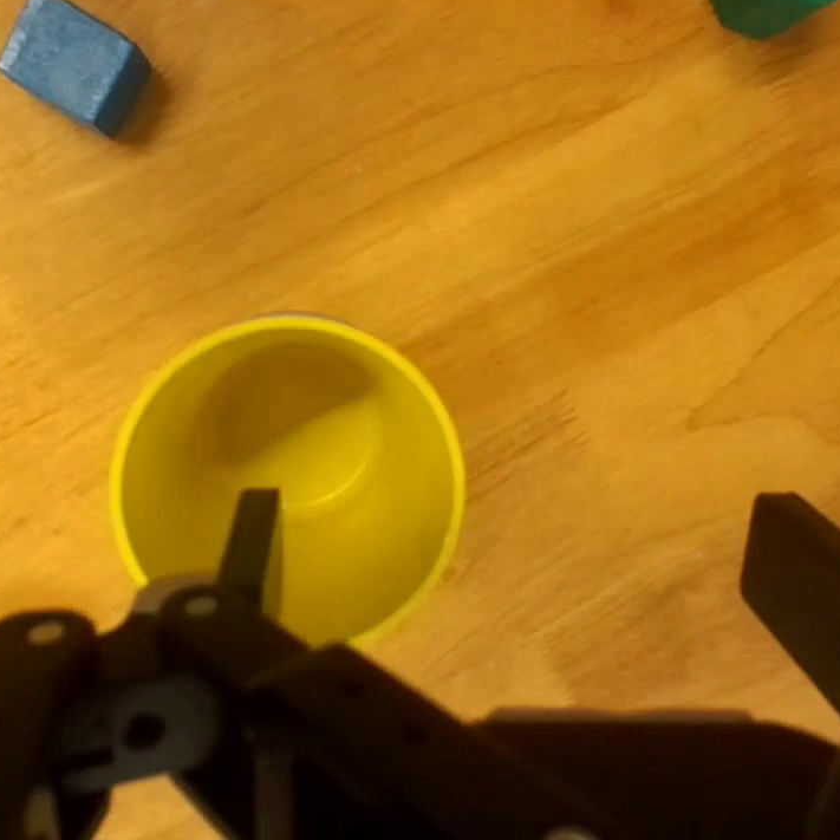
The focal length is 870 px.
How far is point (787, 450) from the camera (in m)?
0.323
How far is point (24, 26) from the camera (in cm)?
26.3
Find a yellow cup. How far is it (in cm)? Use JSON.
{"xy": [290, 407], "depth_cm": 31.0}
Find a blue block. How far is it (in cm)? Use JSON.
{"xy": [69, 58], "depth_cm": 26.5}
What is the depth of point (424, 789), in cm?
7.6
